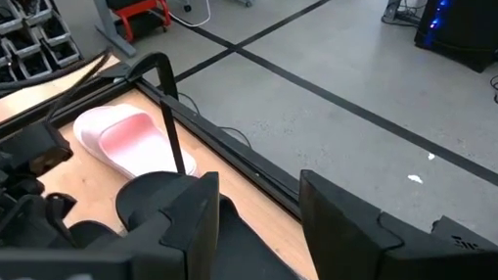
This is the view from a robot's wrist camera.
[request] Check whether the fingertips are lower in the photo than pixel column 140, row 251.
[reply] no
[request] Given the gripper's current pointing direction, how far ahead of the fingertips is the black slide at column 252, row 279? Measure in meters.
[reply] 0.130
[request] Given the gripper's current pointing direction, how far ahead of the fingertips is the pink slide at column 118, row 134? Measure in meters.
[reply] 0.356
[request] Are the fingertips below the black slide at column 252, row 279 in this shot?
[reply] no
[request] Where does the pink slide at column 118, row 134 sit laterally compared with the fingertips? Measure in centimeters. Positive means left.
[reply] 17.8
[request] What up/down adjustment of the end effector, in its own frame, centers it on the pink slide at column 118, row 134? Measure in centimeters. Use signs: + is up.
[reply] -12.1
